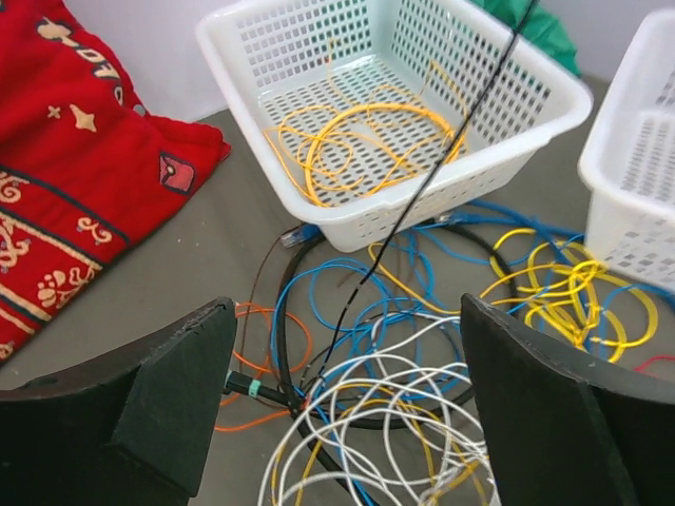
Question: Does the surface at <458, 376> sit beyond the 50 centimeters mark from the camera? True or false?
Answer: false

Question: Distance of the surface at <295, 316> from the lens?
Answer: 34.8 centimeters

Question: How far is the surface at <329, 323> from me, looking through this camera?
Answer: 34.2 centimeters

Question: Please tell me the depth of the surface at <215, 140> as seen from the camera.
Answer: 47.9 centimeters

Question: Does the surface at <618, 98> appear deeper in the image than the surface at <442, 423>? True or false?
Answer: true

